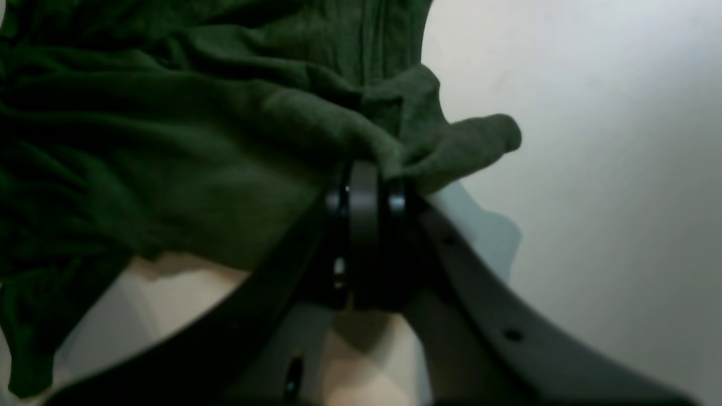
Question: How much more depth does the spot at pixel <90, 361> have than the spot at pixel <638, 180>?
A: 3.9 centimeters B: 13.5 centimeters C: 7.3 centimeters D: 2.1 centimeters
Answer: C

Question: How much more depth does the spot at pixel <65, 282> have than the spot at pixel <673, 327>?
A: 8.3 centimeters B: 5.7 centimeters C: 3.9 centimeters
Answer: A

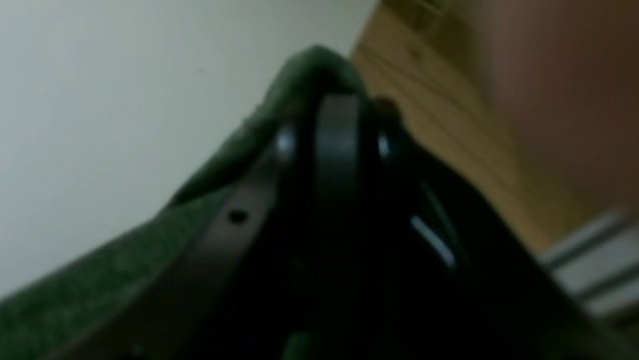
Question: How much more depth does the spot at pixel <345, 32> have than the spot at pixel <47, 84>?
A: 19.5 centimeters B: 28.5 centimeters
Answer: A

